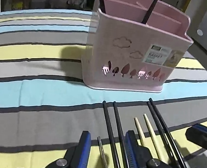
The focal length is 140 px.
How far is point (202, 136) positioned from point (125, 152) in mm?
94

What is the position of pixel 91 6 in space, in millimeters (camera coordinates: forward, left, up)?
(1534, 139, 926)

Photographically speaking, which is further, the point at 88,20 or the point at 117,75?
the point at 88,20

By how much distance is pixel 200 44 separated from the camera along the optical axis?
0.978m

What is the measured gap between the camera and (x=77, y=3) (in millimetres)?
1433

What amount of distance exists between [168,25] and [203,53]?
1.063 m

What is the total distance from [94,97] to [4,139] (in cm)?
13.1

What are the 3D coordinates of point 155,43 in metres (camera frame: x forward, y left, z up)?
(0.174, -0.067, 0.054)

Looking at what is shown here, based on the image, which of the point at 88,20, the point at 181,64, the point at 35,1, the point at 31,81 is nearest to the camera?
the point at 31,81

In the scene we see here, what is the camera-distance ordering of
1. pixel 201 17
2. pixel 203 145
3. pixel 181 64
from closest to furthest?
pixel 203 145, pixel 181 64, pixel 201 17

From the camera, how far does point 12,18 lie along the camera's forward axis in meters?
0.345

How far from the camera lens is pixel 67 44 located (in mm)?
280

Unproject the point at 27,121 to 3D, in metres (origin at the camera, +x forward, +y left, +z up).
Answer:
(0.149, 0.089, -0.042)

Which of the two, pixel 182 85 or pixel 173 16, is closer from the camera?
pixel 173 16

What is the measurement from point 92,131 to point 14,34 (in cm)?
26.9

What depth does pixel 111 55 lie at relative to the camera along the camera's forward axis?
183 mm

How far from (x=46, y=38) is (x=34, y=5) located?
1.291 m

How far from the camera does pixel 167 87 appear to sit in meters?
0.262

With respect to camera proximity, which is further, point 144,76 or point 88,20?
point 88,20

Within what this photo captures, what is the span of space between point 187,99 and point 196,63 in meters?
0.207

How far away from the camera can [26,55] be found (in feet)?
0.745

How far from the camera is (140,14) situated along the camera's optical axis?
186mm

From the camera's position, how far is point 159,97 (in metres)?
0.237
